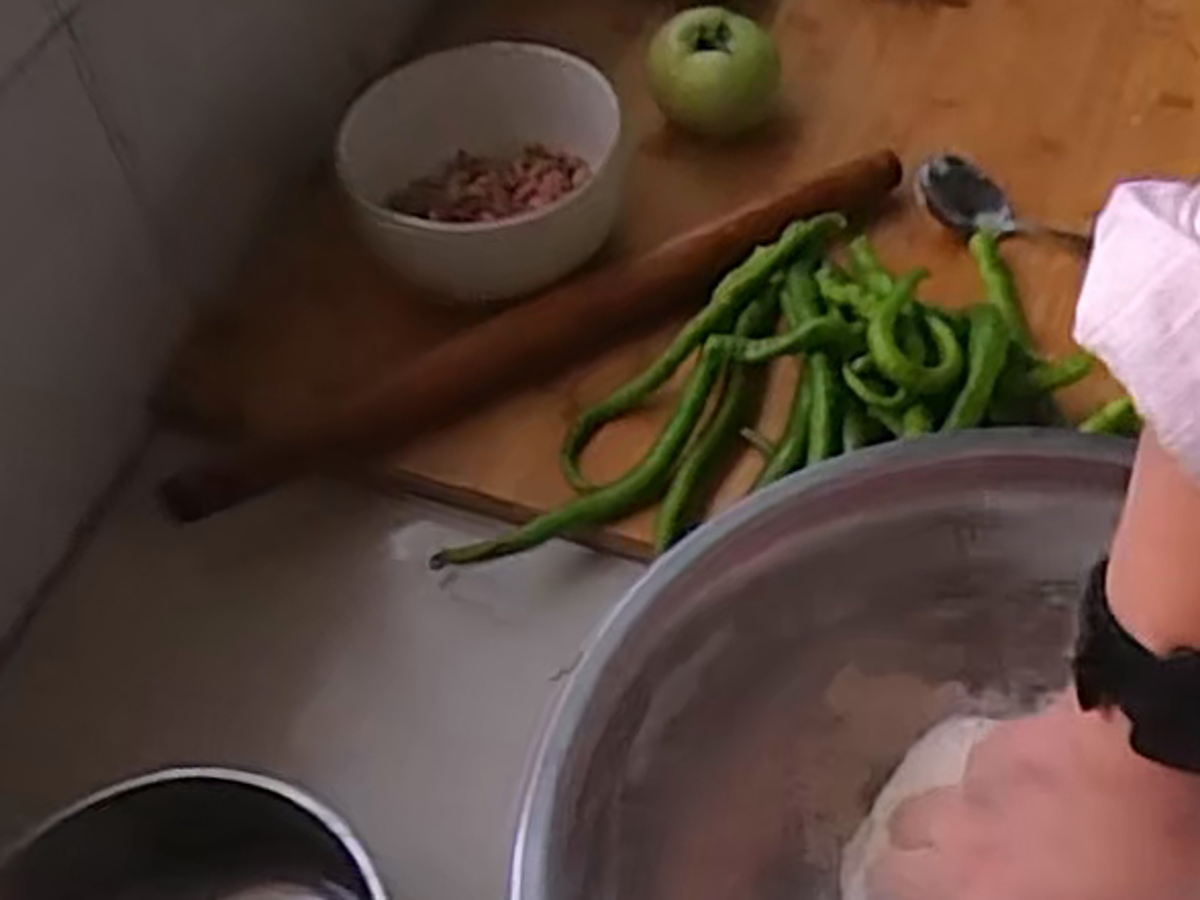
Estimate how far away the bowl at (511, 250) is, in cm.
65.0
